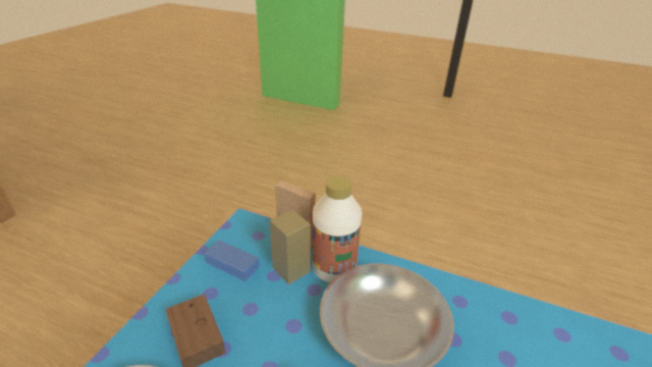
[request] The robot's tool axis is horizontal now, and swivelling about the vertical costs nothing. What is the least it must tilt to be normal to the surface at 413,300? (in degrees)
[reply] approximately 54 degrees
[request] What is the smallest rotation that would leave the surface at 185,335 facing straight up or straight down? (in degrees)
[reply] approximately 0 degrees
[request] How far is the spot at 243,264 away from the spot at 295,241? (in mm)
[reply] approximately 82 mm
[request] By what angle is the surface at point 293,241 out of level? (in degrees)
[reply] approximately 90 degrees
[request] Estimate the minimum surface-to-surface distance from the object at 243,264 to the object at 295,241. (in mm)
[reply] approximately 18 mm
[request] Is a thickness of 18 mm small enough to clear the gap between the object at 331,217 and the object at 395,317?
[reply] no
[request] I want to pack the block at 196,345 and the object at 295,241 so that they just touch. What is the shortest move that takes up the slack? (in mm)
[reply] approximately 93 mm
